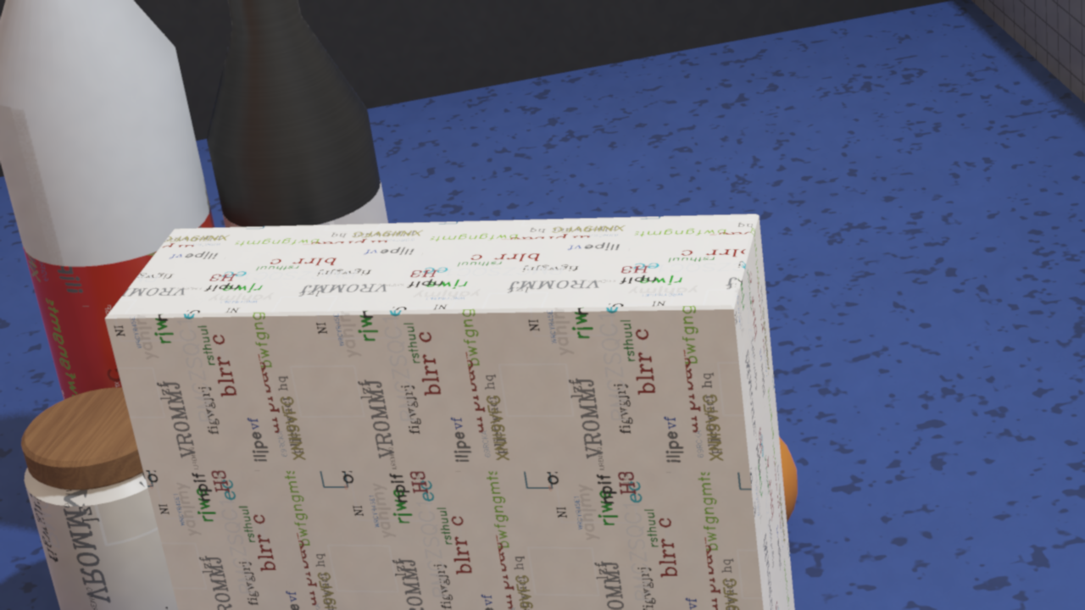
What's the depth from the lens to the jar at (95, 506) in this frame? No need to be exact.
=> 94 centimeters.
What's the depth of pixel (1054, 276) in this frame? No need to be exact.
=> 118 centimeters.
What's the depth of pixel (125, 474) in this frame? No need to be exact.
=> 94 centimeters.
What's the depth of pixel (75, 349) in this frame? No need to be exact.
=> 100 centimeters.
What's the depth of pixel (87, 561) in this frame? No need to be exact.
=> 95 centimeters.
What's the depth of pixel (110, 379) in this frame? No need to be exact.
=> 100 centimeters.
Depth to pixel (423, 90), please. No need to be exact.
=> 152 centimeters.
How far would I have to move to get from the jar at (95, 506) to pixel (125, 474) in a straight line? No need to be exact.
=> 2 centimeters.
